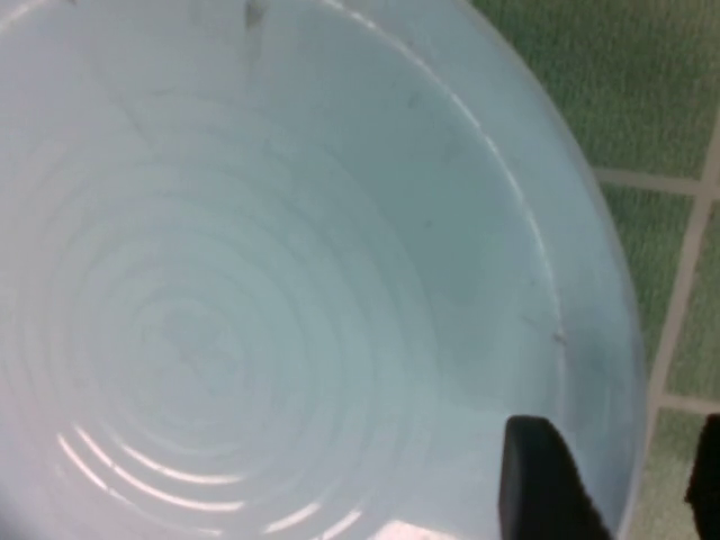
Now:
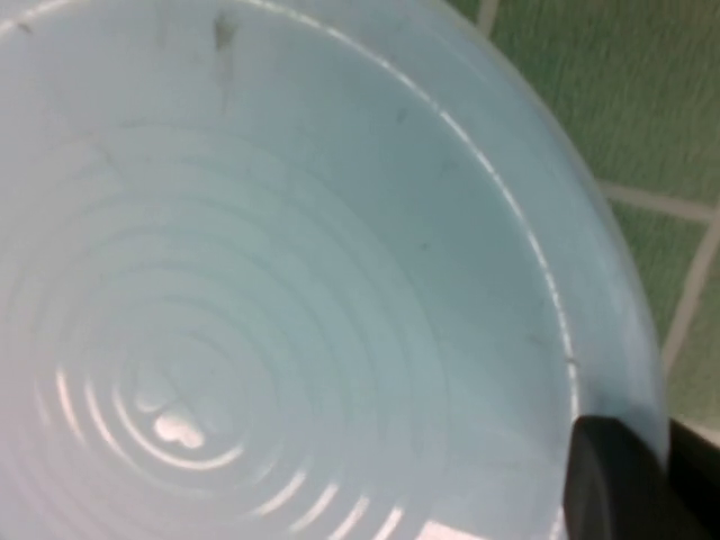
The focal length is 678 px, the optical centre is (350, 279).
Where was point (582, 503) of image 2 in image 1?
on the gripper
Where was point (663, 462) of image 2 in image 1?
on the gripper
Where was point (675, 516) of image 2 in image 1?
on the gripper
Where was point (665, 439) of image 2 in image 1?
on the gripper
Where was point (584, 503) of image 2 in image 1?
on the gripper
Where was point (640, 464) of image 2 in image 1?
on the gripper
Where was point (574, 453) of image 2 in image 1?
on the gripper
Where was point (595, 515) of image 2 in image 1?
on the gripper
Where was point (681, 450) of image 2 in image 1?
on the gripper
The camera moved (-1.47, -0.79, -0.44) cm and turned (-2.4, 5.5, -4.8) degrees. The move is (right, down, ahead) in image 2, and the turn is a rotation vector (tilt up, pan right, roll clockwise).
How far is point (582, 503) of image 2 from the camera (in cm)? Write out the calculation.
Match in image 1: it moves with the camera, so can't triangulate
Estimated depth ≈ 10.4 cm
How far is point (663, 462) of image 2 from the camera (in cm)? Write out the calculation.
Match in image 1: it moves with the camera, so can't triangulate
Estimated depth ≈ 9.9 cm
